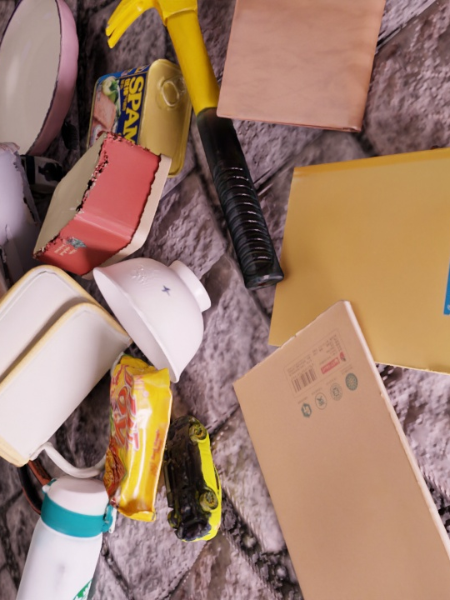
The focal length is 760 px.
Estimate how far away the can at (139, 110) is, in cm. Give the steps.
Edge pixels: (169, 60), (169, 177)
Real size ≈ 10.9 cm
Apparent size = 177 - 60 = 117 px
Depth = focal length · real size / apparent size = 760 · 10.9 / 117 = 70.8 cm
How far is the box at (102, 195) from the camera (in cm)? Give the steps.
Edge pixels: (124, 138), (75, 275)
Real size ≈ 12.8 cm
Apparent size = √((124 - 75)² + (275 - 138)²) = 145 px
Depth = focal length · real size / apparent size = 760 · 12.8 / 145 = 67.1 cm
